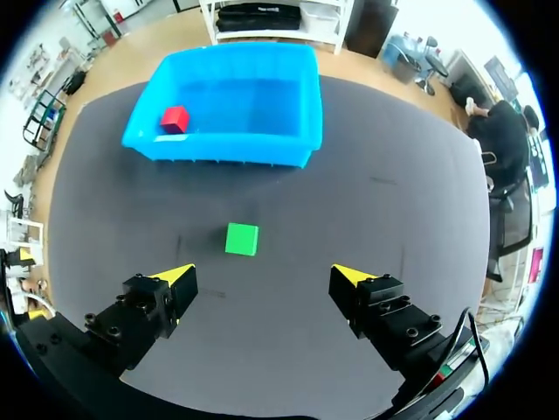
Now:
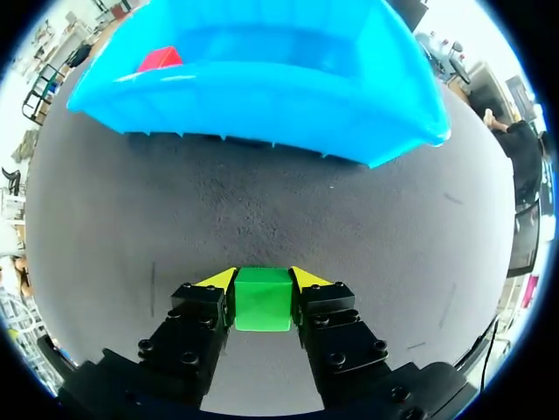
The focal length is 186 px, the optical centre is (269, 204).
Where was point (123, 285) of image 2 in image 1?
[156, 258]
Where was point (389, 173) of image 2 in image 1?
[318, 169]
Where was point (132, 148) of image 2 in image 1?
[161, 170]
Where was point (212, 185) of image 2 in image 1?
[213, 188]
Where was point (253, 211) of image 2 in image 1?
[236, 199]
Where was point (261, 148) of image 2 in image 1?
[238, 165]
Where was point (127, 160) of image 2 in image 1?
[159, 178]
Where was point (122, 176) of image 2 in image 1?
[156, 187]
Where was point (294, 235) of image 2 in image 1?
[259, 210]
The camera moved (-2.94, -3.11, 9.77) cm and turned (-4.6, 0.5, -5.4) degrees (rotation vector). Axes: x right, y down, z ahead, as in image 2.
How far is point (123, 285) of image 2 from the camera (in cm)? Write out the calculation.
Same point in image 1: (156, 258)
Lens distortion: too large to triangulate
Estimated depth ≈ 11.5 cm
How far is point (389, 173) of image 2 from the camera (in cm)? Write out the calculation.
Same point in image 1: (318, 169)
Lens distortion: too large to triangulate
Estimated depth ≈ 12.0 cm
